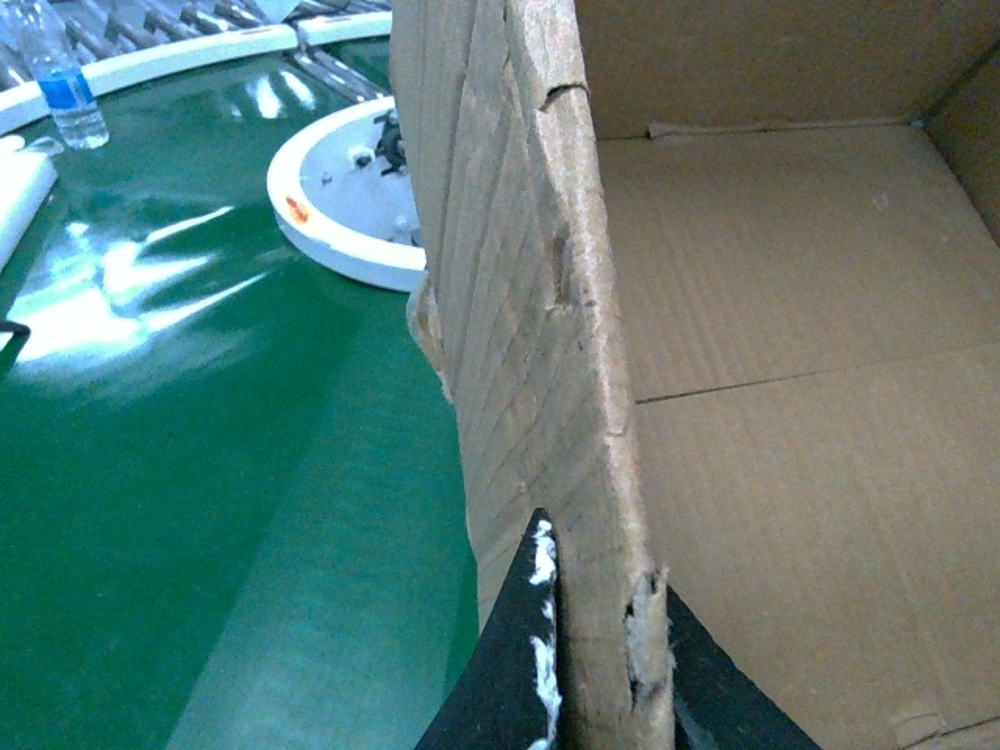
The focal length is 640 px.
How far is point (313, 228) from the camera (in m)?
0.723
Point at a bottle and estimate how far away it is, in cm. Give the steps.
Pixel: (39, 32)
Edge pixels: (38, 80), (78, 64)
Size in the image = √((78 - 38)² + (80 - 64)²) = 43 px
True size ≈ 5.8 cm
Distance from the camera = focal length × true size / size in the image = 640 × 5.8 / 43 = 86.3 cm
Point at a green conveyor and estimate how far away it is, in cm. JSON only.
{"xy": [238, 558], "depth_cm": 45.5}
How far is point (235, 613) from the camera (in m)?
0.424
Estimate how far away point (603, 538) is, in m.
0.073
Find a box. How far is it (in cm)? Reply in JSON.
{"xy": [710, 305], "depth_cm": 30.9}
